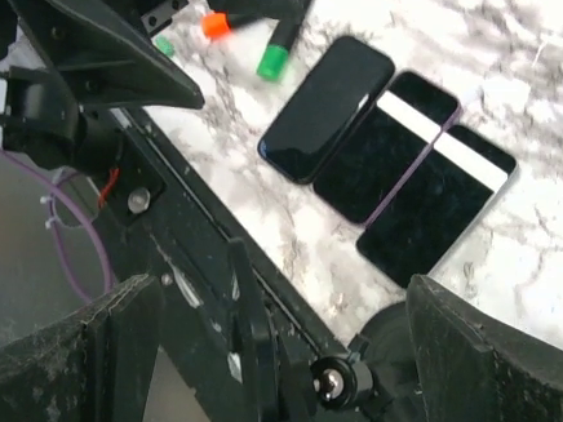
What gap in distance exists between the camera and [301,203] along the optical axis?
0.496 meters

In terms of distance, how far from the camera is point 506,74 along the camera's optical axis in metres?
0.435

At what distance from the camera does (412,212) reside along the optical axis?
436 millimetres

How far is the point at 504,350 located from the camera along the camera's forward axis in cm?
8.4

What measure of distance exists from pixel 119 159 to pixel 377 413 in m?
0.404

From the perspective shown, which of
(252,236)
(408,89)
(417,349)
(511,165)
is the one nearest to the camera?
(417,349)

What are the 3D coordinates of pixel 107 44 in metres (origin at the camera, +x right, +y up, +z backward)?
(-0.081, 0.078, -0.240)

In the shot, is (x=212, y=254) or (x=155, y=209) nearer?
(x=212, y=254)

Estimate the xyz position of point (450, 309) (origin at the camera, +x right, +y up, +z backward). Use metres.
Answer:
(0.037, -0.021, -0.108)

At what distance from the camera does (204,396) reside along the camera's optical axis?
491 mm

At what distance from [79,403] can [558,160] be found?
411 mm

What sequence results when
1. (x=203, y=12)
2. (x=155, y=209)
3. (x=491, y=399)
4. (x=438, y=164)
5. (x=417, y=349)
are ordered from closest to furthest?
(x=491, y=399) < (x=417, y=349) < (x=438, y=164) < (x=155, y=209) < (x=203, y=12)

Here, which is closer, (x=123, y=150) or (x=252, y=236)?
(x=252, y=236)

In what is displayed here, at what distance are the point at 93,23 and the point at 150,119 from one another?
15.47 inches

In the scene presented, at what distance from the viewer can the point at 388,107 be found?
47.0 centimetres

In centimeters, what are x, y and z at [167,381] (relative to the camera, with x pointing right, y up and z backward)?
(-11.6, -17.3, -51.4)

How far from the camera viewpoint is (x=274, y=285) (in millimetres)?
488

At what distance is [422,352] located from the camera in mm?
125

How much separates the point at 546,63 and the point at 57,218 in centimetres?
56.6

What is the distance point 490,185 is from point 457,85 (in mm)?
102

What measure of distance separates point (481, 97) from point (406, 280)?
0.176 meters

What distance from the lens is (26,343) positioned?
94 millimetres

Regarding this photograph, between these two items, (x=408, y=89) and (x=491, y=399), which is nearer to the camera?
(x=491, y=399)
